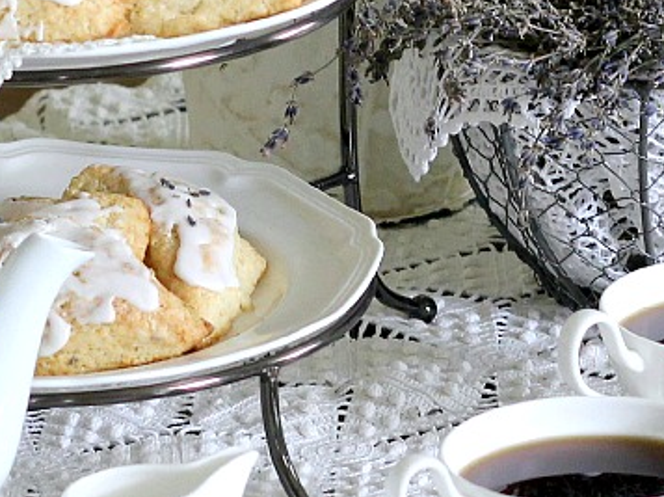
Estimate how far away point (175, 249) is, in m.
1.61
